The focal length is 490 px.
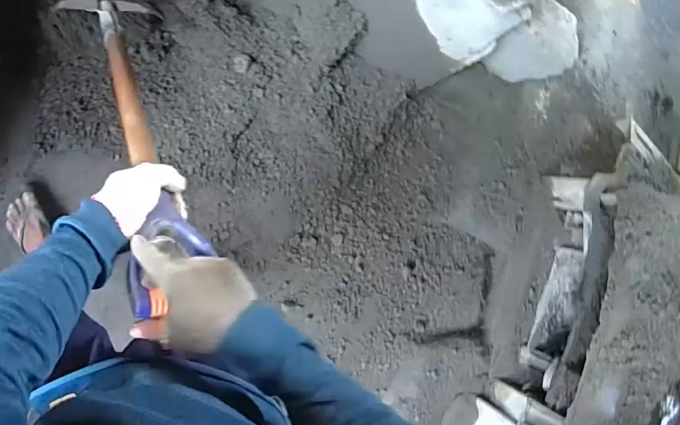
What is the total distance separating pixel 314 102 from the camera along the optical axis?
1.25 m

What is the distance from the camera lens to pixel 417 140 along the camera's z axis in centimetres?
156.6

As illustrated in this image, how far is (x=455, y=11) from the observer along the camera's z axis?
1051 millimetres

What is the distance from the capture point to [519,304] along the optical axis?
1.59 meters

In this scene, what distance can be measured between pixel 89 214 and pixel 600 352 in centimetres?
87.1

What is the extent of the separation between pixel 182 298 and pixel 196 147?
2.812ft

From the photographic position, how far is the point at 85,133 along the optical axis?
1127mm

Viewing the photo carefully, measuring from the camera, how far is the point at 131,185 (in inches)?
20.72

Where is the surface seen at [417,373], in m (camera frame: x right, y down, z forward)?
(0.280, 0.512, 1.541)

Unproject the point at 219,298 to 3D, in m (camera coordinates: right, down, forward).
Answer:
(-0.116, 0.085, 0.464)

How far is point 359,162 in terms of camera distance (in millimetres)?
1432

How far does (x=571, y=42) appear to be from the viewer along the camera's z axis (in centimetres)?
126.2

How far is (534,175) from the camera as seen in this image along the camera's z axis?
1.60m

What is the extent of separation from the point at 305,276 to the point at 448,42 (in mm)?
775

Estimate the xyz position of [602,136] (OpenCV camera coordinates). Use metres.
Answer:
(1.103, -0.280, 1.769)
